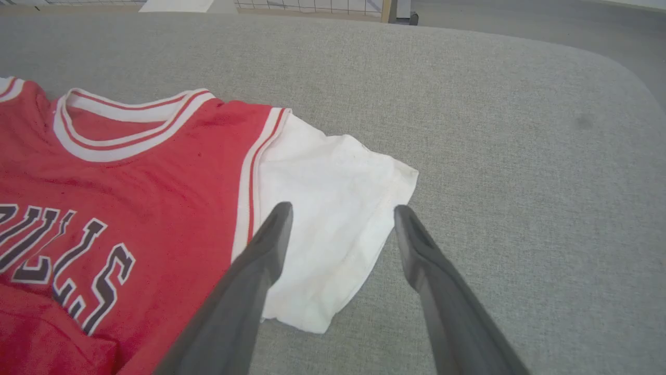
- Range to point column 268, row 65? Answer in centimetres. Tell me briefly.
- It's 26.2 cm away.
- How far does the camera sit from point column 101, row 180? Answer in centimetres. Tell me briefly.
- Roughly 19.9 cm.
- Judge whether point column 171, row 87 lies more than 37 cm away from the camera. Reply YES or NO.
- NO.
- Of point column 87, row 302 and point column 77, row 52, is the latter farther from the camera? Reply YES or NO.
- YES.
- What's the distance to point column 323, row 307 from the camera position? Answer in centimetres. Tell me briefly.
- 16.3 cm or so.
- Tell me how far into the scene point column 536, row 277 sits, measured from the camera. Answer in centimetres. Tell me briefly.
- 17.1 cm, roughly.
